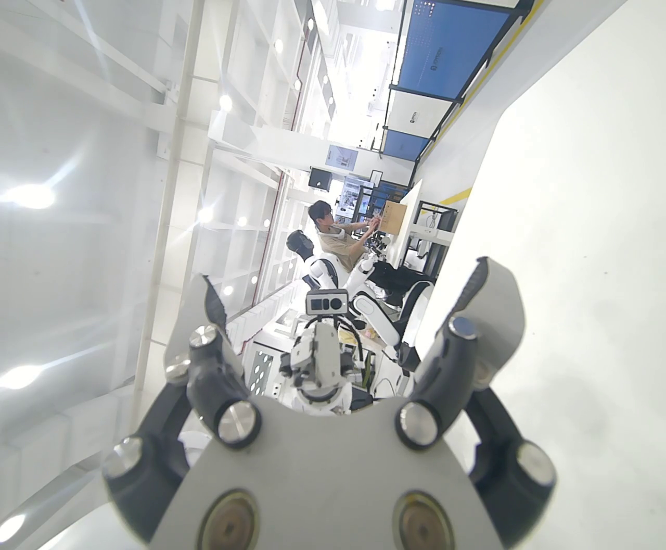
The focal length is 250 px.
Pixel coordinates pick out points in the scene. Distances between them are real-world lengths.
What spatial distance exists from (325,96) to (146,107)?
155.60 inches

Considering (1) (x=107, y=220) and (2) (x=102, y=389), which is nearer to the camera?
(1) (x=107, y=220)

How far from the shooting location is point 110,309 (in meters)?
2.882

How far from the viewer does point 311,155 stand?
3.984 metres

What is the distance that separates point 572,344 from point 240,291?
5455mm

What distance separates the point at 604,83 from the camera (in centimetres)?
26.7

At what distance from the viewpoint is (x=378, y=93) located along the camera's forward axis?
5.084 m

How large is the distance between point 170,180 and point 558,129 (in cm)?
380.9

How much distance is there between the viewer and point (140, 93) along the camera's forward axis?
270.1 cm

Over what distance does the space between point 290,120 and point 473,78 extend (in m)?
3.682

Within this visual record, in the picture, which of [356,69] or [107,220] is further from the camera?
[356,69]

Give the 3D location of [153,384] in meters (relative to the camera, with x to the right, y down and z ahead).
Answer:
(-2.707, 1.793, 3.372)

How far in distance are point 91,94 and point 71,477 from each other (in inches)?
182.78

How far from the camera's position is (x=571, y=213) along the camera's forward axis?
26.5 centimetres

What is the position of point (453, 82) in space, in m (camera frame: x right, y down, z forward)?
(1.458, -2.261, 2.950)

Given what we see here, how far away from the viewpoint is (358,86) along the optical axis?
523.3cm

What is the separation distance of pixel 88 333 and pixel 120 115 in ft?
8.330

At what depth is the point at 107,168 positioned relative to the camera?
251.4cm

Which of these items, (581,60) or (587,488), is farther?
(581,60)

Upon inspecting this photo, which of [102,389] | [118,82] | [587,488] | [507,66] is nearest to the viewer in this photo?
[587,488]

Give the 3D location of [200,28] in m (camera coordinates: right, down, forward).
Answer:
(-1.887, -3.191, 3.156)

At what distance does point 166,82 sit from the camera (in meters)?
3.023

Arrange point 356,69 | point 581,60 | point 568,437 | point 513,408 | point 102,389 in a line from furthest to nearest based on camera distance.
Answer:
point 356,69 → point 102,389 → point 581,60 → point 513,408 → point 568,437
